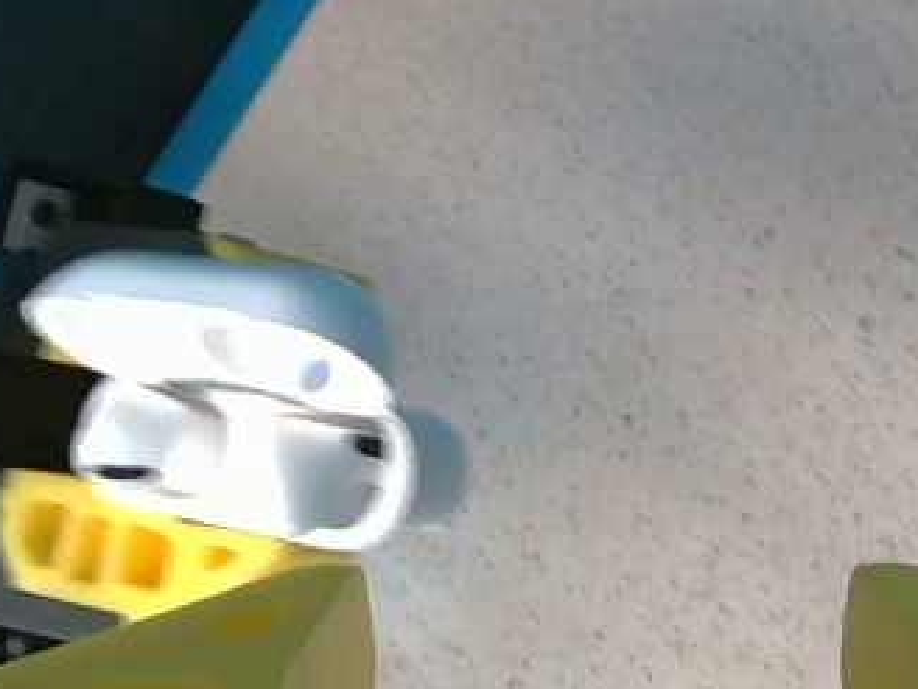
the lid @ (188, 323) offset left or right: 6 centimetres left
measured depth of the lid @ (188, 323): 15 centimetres
